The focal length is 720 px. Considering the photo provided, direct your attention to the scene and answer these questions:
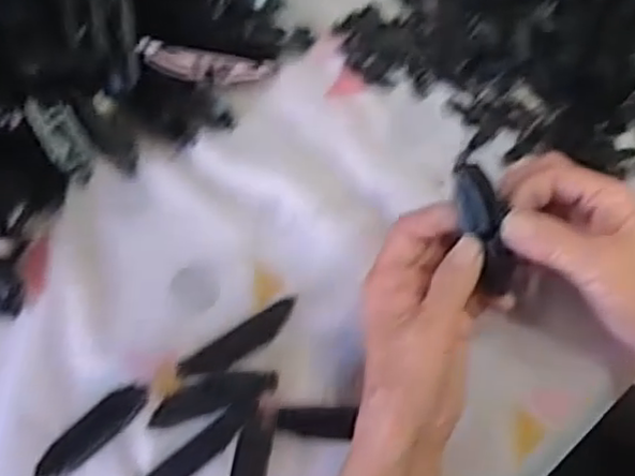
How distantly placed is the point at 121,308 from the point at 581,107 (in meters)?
0.316

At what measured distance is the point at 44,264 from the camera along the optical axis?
520 mm

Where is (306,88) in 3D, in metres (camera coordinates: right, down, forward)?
(-0.003, -0.098, 0.486)

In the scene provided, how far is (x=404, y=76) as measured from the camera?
47.1cm

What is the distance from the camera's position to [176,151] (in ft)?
1.644

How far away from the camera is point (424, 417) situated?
1.248ft

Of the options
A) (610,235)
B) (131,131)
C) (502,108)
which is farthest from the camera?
(131,131)

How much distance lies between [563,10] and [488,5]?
0.165 ft

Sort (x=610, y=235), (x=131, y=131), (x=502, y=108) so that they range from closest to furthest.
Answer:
(x=610, y=235) < (x=502, y=108) < (x=131, y=131)

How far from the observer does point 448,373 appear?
0.382 metres

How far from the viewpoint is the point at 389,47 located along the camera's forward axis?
47.2 centimetres

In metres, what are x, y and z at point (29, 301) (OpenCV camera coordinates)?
(-0.171, 0.040, 0.520)

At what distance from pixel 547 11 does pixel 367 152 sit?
0.477ft

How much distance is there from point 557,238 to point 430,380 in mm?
100

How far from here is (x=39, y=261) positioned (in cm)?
52.0

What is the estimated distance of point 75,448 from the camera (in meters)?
0.495

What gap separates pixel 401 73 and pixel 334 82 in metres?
0.044

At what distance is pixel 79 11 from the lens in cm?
48.0

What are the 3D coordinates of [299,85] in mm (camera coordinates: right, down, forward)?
(-7, -100, 487)

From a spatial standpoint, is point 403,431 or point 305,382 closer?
point 403,431

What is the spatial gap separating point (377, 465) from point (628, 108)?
0.258 meters

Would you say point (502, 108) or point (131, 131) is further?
point (131, 131)
